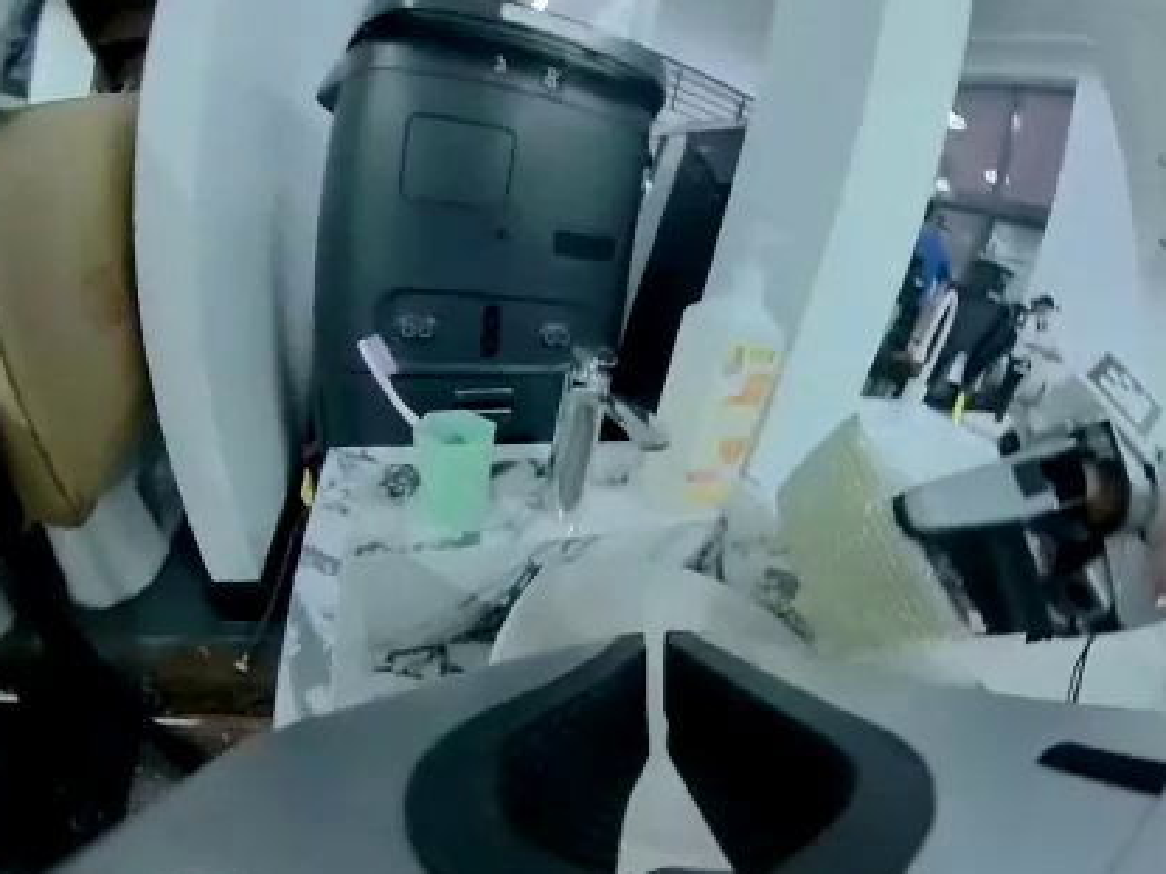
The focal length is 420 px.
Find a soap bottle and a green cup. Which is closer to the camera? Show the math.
Soap bottle: at (729, 344), depth: about 38.9 cm
Green cup: at (453, 442), depth: about 35.3 cm
Compare the depths: 35.3 < 38.9
Closer to the camera: green cup
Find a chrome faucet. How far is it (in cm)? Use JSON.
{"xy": [591, 397], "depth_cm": 37.0}
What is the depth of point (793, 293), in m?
0.56
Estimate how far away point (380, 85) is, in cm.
44.0
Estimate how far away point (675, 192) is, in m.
0.96
